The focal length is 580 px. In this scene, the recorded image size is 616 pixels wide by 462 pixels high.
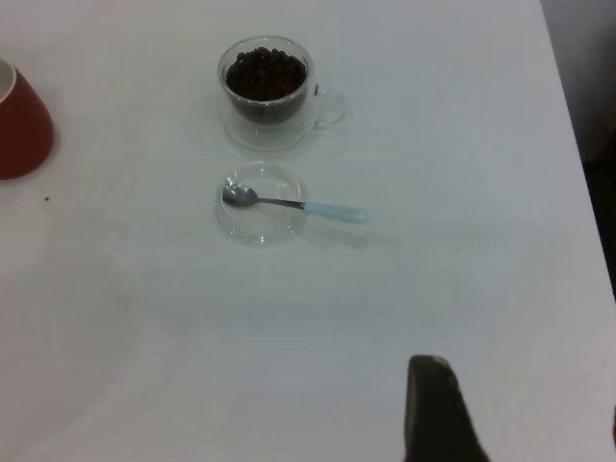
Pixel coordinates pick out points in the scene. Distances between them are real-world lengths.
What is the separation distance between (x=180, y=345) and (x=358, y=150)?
0.832ft

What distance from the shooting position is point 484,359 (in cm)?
47.7

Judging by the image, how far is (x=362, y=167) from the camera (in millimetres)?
571

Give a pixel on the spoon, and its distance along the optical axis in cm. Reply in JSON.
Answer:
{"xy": [298, 204], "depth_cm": 54.8}

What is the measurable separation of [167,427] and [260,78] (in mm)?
314

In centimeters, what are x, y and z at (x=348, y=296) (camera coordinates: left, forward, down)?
(-4.0, 50.4, 5.2)

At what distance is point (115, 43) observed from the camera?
0.65 m

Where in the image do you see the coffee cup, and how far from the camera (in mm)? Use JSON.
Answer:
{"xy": [269, 106], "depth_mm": 528}

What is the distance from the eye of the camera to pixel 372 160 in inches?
22.65

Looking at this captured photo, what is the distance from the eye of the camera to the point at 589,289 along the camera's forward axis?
0.51 m

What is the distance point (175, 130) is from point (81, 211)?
12.3 centimetres

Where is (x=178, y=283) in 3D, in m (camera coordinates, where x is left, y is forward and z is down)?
(0.108, 0.509, 0.041)

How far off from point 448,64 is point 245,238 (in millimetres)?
301

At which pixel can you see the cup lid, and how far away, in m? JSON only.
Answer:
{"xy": [258, 223], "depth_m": 0.539}

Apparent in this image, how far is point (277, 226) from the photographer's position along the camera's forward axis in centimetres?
53.8

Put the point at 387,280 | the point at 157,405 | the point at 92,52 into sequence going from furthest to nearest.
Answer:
the point at 92,52, the point at 387,280, the point at 157,405

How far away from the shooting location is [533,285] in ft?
1.67

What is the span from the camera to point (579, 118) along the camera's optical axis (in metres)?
1.04

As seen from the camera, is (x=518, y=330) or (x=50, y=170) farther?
(x=50, y=170)

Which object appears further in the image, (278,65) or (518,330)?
(278,65)
